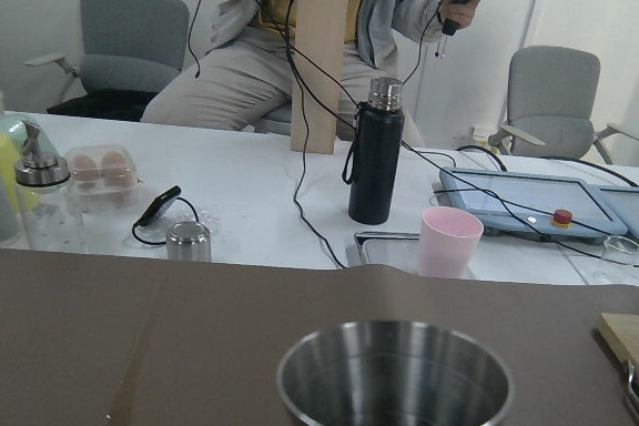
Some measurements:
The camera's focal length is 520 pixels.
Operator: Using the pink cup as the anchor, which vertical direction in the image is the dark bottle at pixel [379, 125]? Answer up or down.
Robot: up
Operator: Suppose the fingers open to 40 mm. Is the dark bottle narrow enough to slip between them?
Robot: no
